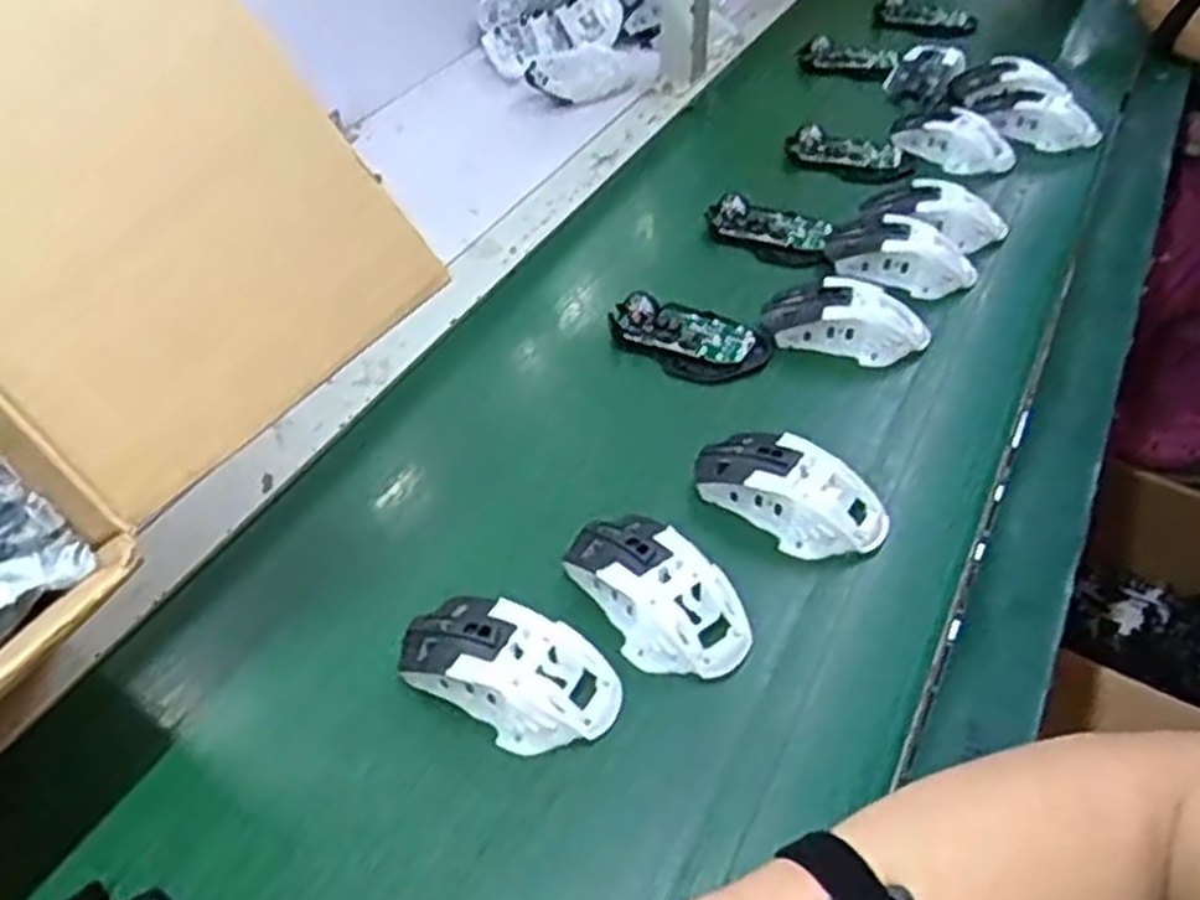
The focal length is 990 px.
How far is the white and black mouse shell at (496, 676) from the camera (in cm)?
50.3
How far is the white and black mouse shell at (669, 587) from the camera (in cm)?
54.1
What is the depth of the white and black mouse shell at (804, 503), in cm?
58.9
